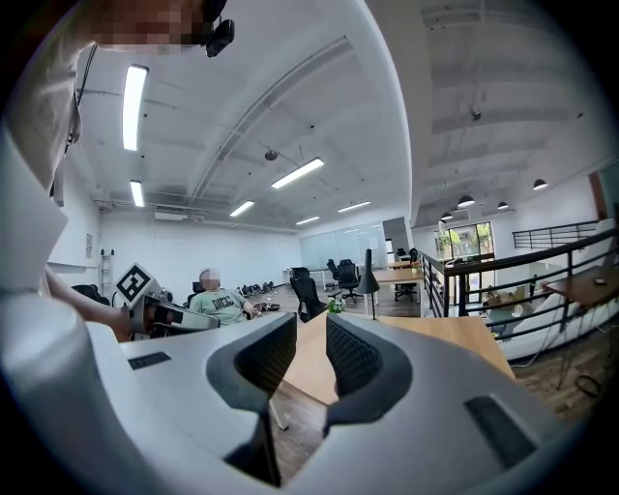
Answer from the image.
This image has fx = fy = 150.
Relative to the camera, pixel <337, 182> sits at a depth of 4.61 m.
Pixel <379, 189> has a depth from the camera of 5.22 m.
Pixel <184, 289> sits 3.58 m from the camera.
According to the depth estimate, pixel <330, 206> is 6.28 m from the camera.
